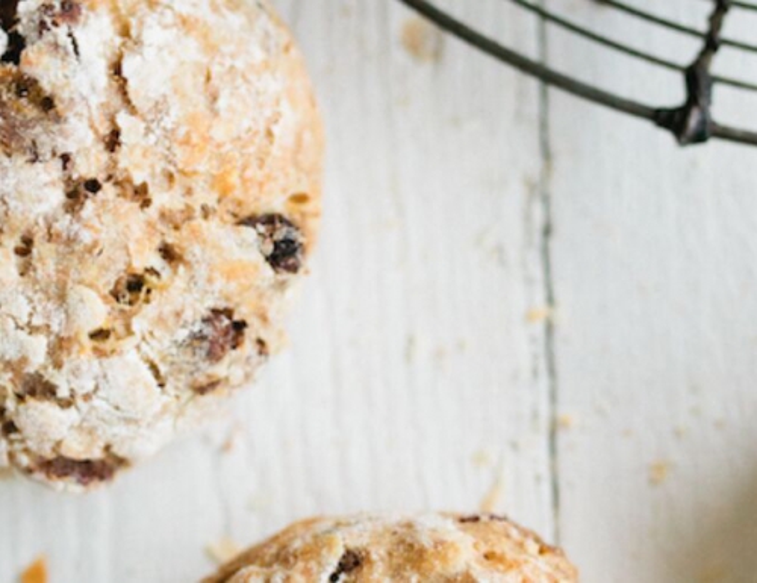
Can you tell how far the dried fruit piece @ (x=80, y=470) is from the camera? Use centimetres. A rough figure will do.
34 cm.

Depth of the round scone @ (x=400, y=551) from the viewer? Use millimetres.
328 mm.

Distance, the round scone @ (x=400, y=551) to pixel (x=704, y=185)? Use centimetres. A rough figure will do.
10 cm.

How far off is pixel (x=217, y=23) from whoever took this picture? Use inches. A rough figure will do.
13 in.

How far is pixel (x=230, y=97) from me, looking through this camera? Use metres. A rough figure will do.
0.33 m.

